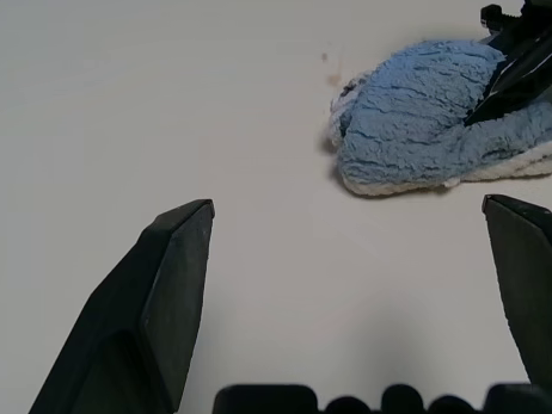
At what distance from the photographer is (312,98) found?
31.3cm

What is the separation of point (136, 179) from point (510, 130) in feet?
0.670

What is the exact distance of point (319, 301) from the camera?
0.216 meters

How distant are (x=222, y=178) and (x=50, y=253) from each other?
0.093 m

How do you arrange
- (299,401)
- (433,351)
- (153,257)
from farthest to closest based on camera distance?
1. (433,351)
2. (153,257)
3. (299,401)

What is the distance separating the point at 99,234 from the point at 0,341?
2.43 inches

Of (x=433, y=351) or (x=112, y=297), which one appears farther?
(x=433, y=351)

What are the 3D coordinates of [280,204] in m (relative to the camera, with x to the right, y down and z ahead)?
(0.003, -0.001, 0.254)

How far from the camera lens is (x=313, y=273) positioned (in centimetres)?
22.6

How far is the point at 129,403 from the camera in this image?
3.35 inches

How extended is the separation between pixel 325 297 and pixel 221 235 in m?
0.062

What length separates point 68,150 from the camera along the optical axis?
0.280m

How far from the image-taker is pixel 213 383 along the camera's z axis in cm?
19.4

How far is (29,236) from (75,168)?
48 mm

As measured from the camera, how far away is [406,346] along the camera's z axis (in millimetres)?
201

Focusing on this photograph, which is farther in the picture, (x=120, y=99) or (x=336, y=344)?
(x=120, y=99)

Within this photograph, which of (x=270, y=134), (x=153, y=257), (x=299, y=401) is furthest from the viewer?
(x=270, y=134)

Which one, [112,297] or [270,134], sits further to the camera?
[270,134]

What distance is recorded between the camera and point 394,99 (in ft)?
0.801

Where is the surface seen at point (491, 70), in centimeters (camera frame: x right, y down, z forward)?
(11.6, -7.3, 24.3)

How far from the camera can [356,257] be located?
0.761 feet

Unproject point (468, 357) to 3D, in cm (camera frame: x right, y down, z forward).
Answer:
(8.3, 6.5, 19.7)
